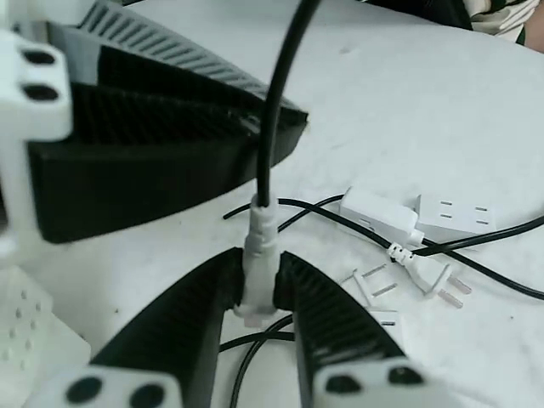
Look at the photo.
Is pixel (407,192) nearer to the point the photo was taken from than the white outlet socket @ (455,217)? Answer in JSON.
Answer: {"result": false}
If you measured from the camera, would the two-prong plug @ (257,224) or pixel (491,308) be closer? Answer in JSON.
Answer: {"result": "two-prong plug @ (257,224)"}
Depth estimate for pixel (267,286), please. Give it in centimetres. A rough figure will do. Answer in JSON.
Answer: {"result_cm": 12}
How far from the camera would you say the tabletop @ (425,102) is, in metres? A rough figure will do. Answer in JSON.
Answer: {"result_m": 0.37}
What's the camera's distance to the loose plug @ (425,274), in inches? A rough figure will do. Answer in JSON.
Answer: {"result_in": 10}
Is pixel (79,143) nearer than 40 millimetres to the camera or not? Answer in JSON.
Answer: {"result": false}
